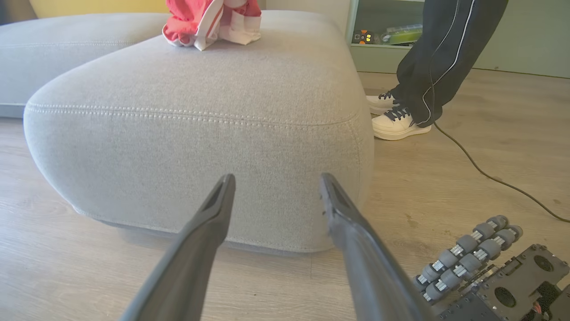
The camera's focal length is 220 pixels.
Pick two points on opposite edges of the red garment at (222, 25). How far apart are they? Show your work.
Actual span ~ 15.9 cm
Edge pixels: (165, 25), (259, 25)
Span in pixels = 259 - 165 = 94 px
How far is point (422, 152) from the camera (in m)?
0.767
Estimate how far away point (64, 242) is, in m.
0.470
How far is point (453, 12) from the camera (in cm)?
58.0
